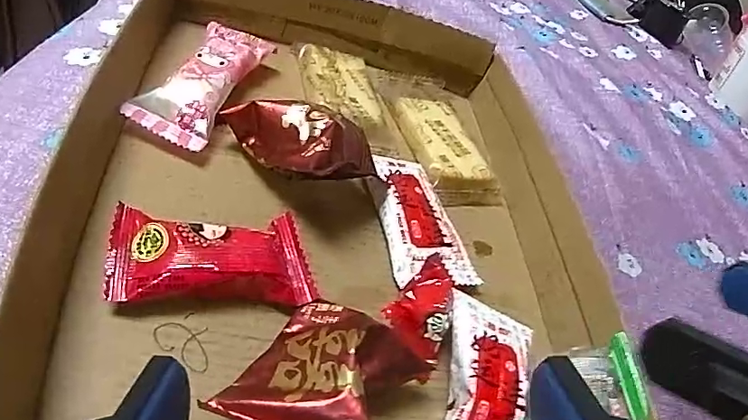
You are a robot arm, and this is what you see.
(1) the depth at the dark red packet near (302, 139)?
Solution: 213 millimeters
(2) Find the depth of the pink packet near (176, 110).
Solution: 224 millimeters
(3) How distant is the red snack packet near (156, 256) from the cardboard tray near (60, 359)?
Solution: 46 millimeters
